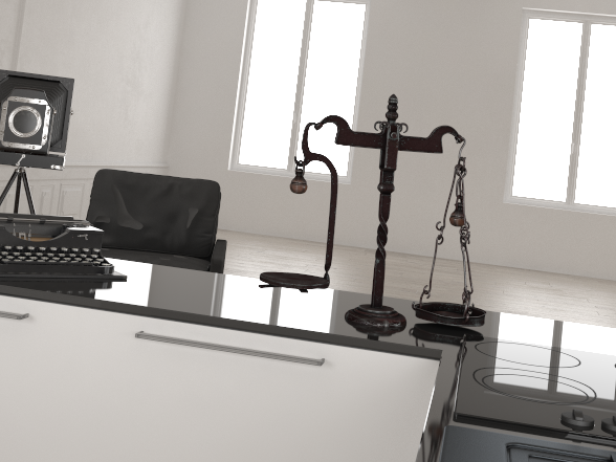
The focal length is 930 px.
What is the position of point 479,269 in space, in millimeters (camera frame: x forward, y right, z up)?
(11549, 2112, -467)

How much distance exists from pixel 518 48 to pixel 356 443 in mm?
11005

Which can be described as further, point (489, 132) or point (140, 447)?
point (489, 132)

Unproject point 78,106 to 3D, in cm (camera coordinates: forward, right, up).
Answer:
(1007, -251, 136)

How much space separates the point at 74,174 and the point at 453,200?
5.00 m

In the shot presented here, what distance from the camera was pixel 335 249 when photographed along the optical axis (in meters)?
12.0

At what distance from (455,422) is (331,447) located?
22.6 inches

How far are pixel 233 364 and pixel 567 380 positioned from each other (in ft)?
2.09

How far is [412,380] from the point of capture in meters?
1.80

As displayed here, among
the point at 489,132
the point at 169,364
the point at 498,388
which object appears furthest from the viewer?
the point at 489,132

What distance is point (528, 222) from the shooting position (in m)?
12.2

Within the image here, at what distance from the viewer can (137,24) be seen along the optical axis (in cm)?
1133

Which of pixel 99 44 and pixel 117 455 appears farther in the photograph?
pixel 99 44

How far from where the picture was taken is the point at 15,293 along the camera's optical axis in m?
1.94

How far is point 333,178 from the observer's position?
196cm

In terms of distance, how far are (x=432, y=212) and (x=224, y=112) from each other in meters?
3.20

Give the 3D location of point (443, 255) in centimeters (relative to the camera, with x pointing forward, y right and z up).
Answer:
(1248, 181, -31)

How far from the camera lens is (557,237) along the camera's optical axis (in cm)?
1219

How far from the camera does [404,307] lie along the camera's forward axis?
2.24m

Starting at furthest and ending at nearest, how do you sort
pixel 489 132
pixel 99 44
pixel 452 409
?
pixel 489 132
pixel 99 44
pixel 452 409

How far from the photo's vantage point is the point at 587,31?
12.1 meters

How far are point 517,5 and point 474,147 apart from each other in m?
1.99

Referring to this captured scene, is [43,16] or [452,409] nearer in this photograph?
[452,409]
